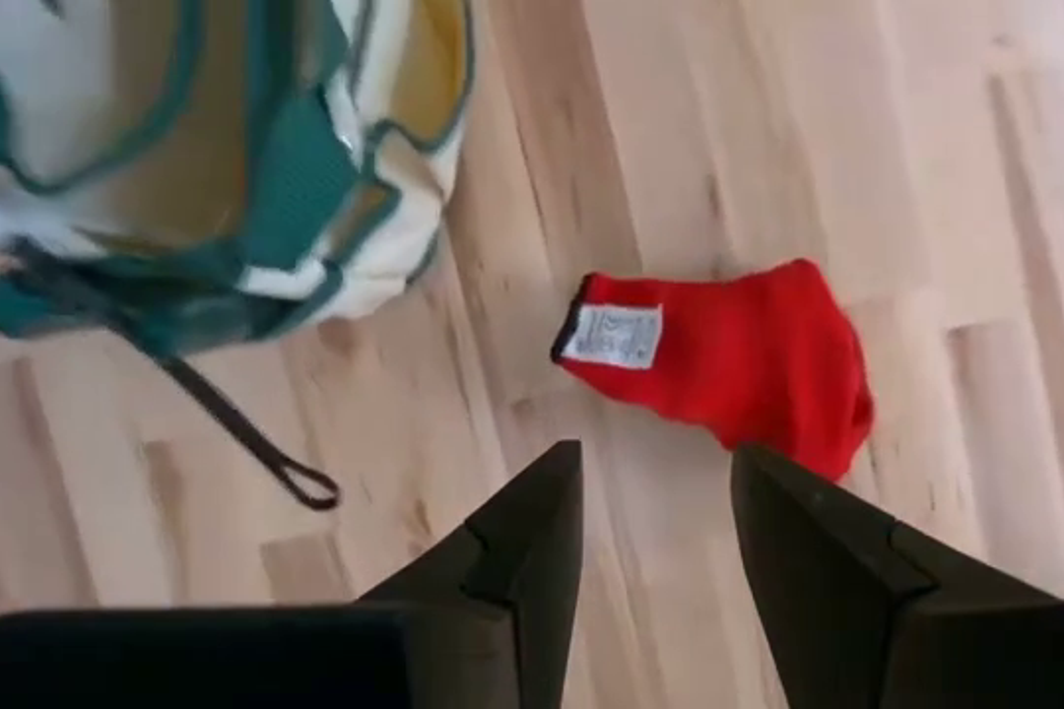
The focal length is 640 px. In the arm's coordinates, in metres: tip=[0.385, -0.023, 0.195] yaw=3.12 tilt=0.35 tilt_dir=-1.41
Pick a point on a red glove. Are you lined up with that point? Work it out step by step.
Red glove: pixel (743, 365)
Going straight down, the gripper lands at: (660, 398)
Offset right in the image ≈ 0.033 m
Offset up in the image ≈ 0.013 m
Image right, in the arm's axes = (cos(yaw), sin(yaw)) = (cos(3.12), sin(3.12)) = (-1.000, 0.022)
Image up, in the arm's axes = (-sin(yaw), cos(yaw)) = (-0.022, -1.000)
Move = offset right × image right + offset up × image up = 0.033 × (-1.000, 0.022) + 0.013 × (-0.022, -1.000) = (-0.033, -0.012) m
Target = tip + move = (0.385, -0.023) + (-0.033, -0.012) = (0.352, -0.035) m
Length of the move = √((-0.033)² + (-0.012)²) = 0.035 m
Lined up (within 0.02 m)? 0.035 ≥ 0.02, so no
